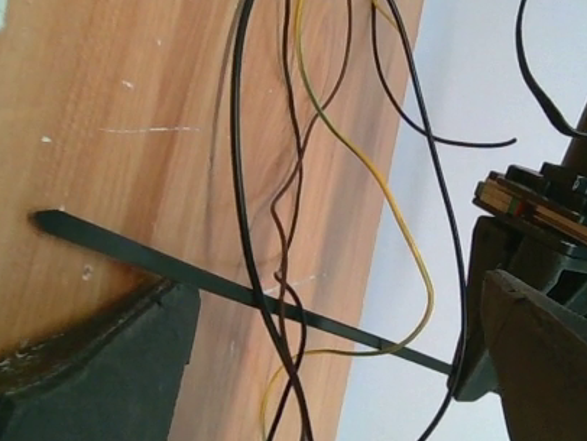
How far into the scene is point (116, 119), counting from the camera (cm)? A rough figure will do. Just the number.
12
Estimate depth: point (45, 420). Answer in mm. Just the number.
80
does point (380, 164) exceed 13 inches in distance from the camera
yes
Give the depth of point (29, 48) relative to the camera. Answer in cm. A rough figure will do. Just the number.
9
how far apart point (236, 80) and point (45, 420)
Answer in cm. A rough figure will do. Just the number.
11
